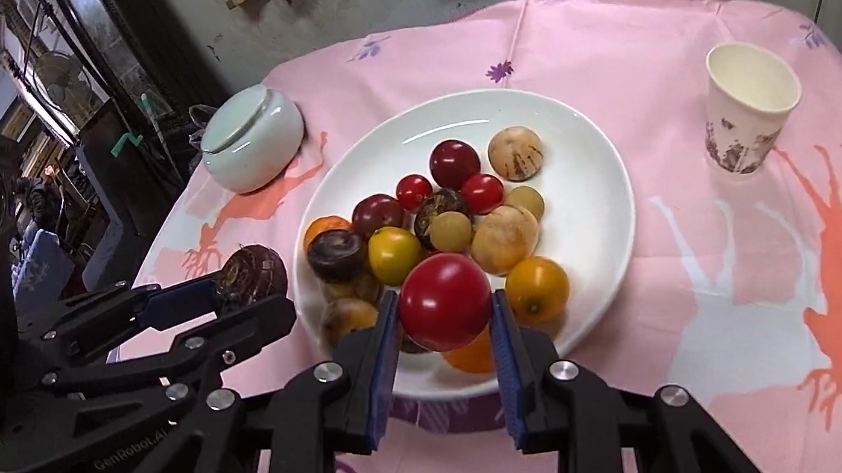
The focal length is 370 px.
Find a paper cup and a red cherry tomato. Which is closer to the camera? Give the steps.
Paper cup: at (752, 90), depth ~ 18.9 cm
Red cherry tomato: at (453, 161), depth ~ 27.8 cm
Compare the depths: 18.9 < 27.8
Closer: paper cup
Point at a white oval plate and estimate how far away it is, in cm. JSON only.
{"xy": [588, 223], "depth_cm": 24.1}
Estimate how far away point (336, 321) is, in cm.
21.1
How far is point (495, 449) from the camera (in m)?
0.184
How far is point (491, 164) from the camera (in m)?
0.278
